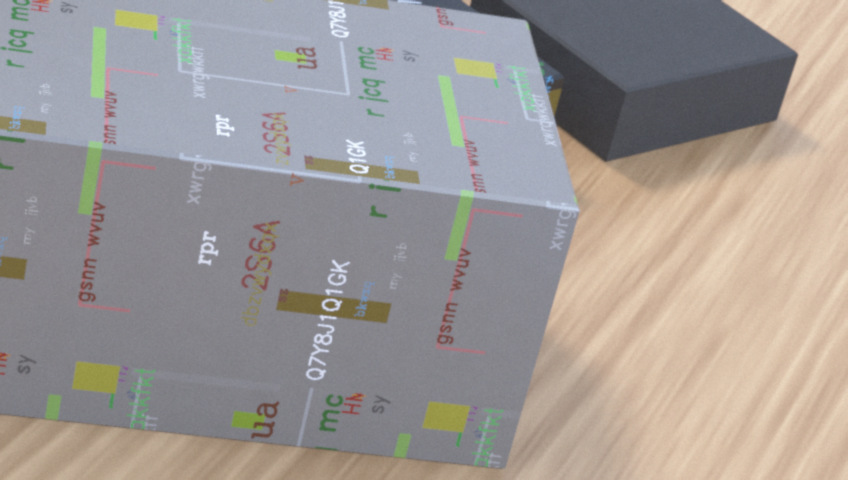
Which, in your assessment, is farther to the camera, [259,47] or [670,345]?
[670,345]

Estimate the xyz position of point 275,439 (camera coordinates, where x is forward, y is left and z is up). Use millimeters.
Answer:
(471, 29, -39)

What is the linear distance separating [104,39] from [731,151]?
205 millimetres

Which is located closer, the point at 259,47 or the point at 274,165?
the point at 274,165

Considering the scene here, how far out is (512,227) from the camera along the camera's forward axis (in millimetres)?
449

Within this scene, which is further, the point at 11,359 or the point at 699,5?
the point at 699,5

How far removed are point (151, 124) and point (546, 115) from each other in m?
0.08

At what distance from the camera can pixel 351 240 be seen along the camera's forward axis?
1.467 feet

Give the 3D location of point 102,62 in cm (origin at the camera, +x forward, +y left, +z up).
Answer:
(45.6, 6.0, 3.3)

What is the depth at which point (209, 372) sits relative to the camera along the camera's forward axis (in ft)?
1.51

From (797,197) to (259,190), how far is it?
0.665 ft

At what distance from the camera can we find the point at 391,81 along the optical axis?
1.554 feet

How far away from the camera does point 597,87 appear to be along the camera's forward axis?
23.27 inches

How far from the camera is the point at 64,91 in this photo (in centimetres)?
44.4

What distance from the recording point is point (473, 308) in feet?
1.50

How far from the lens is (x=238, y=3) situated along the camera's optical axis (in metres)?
0.49
